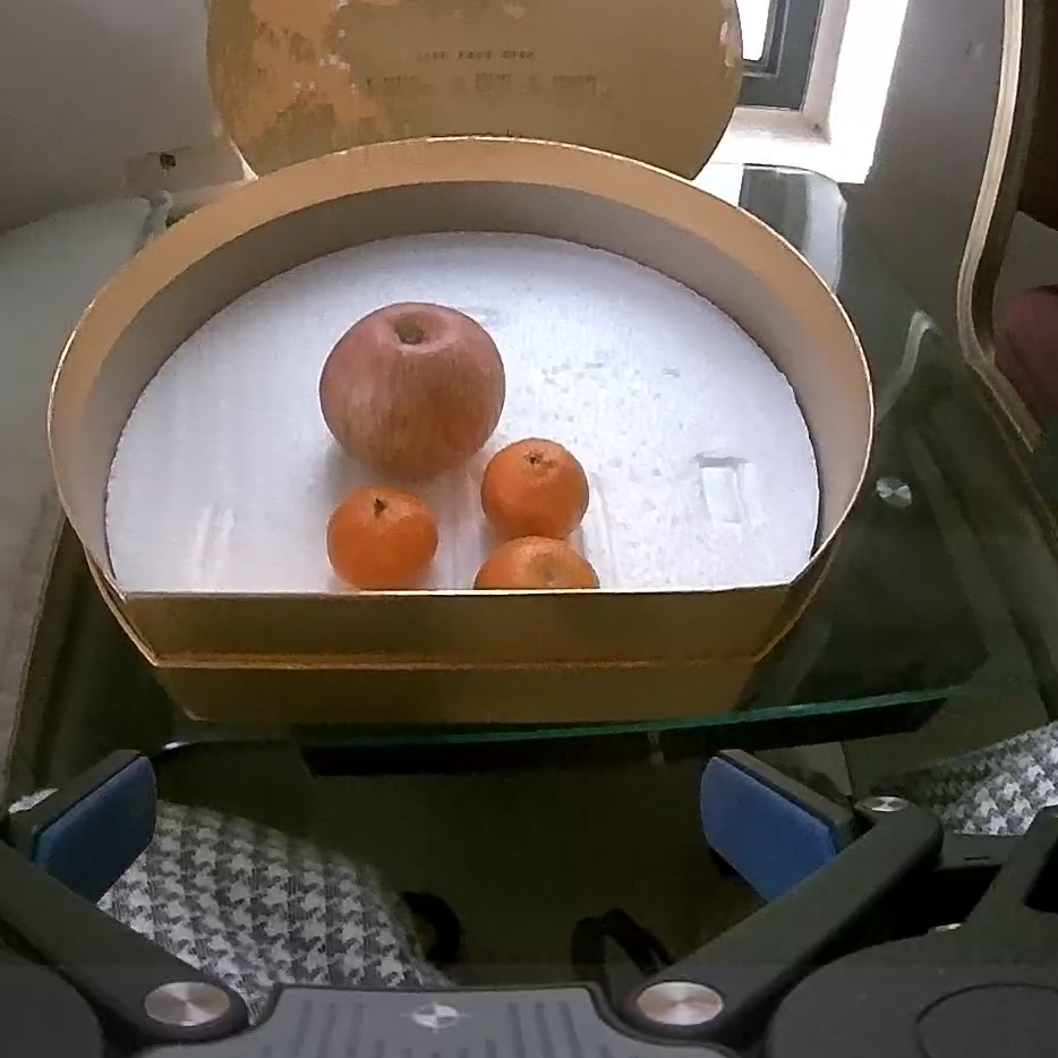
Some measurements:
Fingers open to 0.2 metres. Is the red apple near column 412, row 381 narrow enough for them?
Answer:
Yes.
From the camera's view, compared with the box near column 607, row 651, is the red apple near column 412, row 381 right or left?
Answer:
Left.
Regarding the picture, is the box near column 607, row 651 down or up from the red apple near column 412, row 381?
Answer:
Down.
